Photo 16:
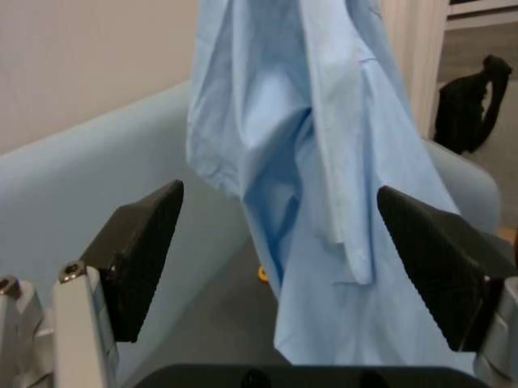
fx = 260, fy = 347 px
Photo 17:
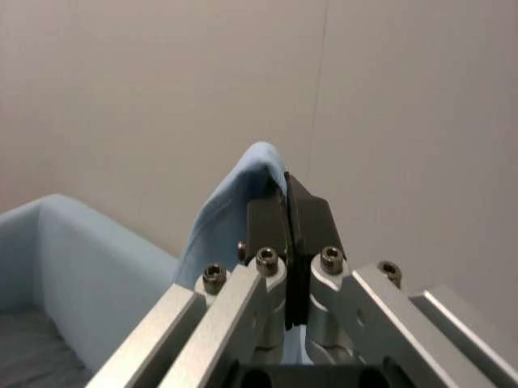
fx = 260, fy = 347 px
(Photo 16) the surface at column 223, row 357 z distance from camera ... 510 mm.
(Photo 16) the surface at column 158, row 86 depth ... 711 mm.
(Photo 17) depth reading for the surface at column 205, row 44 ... 812 mm.
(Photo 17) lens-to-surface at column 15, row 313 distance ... 1095 mm.
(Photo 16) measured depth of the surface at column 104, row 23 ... 590 mm.
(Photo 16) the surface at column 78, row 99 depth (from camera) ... 569 mm.
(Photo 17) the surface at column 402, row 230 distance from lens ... 539 mm.
